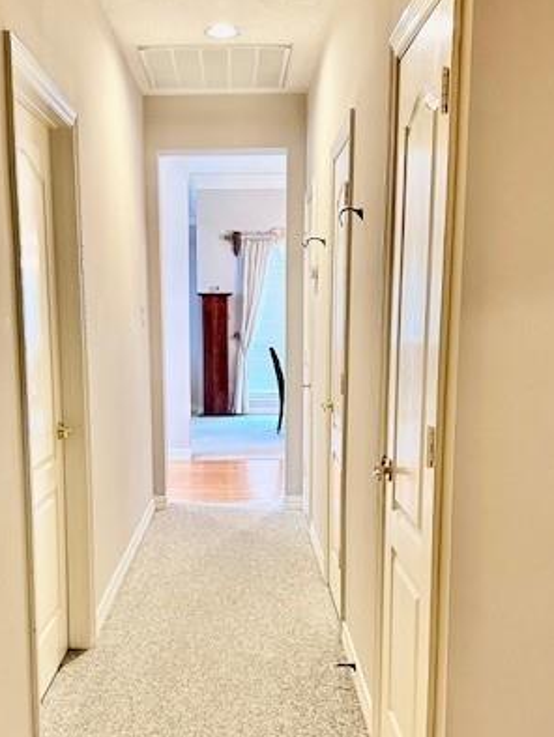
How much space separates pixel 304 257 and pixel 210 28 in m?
1.57

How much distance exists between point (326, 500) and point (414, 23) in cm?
251

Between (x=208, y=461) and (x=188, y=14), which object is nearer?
(x=188, y=14)

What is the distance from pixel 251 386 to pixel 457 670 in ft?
29.6

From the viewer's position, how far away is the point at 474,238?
1.53 metres

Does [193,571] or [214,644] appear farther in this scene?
[193,571]

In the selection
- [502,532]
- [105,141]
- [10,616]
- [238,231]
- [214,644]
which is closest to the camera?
[502,532]

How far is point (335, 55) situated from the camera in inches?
147

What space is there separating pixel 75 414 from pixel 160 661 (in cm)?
106

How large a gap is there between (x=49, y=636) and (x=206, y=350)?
758 cm

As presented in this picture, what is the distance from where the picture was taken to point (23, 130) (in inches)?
103

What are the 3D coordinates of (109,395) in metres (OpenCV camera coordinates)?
(-0.82, 0.13, 3.75)

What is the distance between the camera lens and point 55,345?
9.91ft

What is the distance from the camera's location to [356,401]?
9.54 feet

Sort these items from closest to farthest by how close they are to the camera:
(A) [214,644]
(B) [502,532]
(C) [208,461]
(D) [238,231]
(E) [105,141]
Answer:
1. (B) [502,532]
2. (A) [214,644]
3. (E) [105,141]
4. (C) [208,461]
5. (D) [238,231]

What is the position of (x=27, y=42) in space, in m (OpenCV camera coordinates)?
(-0.76, -0.98, 2.41)

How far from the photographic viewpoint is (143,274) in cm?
499

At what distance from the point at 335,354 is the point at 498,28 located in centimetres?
221

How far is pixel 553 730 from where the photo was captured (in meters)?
1.48

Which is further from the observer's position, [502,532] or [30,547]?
[30,547]

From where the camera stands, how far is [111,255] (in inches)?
153

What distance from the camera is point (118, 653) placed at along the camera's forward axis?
3112 mm

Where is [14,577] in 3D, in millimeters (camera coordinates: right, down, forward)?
(-735, 583, 2094)
